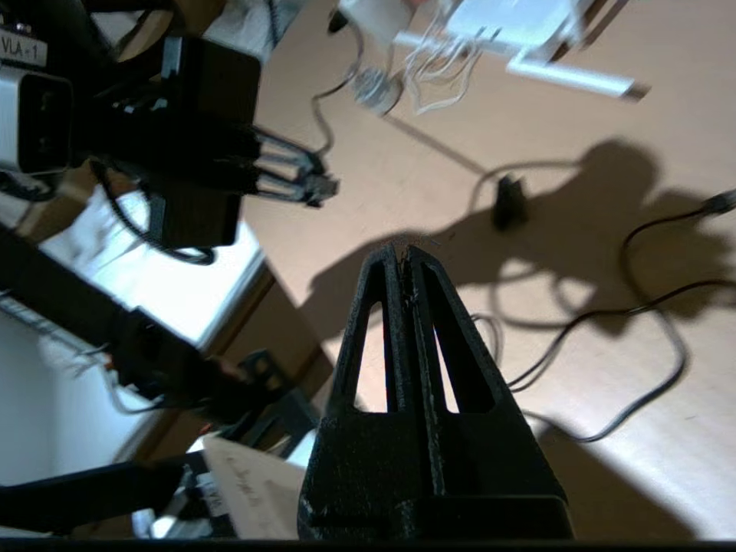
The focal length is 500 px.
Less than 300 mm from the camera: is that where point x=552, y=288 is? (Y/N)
N
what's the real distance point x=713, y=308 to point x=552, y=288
~131 mm
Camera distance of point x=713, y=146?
~431 mm
